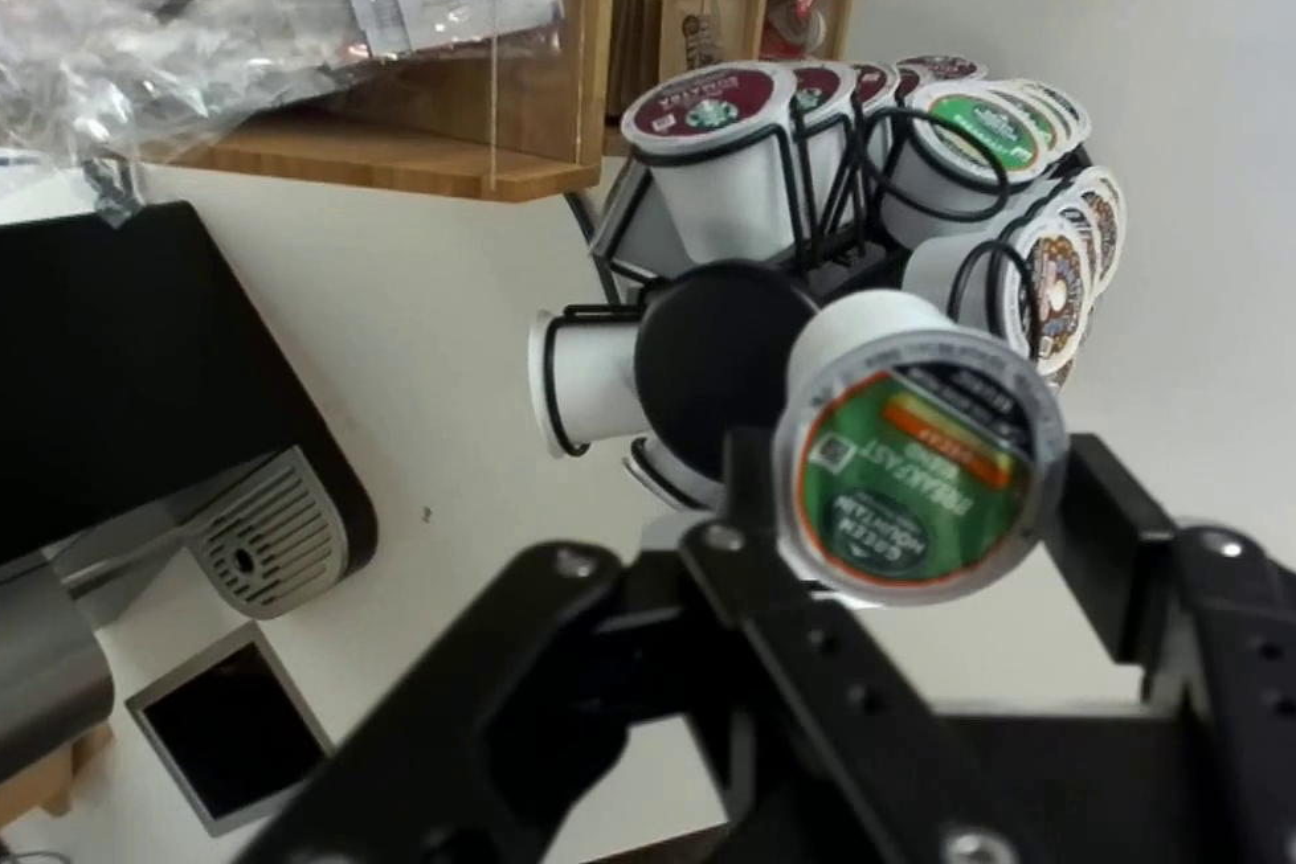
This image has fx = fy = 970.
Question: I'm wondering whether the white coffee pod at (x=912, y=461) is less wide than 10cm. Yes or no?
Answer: Yes.

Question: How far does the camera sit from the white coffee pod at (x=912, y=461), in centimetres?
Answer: 16.0

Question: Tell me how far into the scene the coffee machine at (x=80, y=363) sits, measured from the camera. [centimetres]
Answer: 67.1

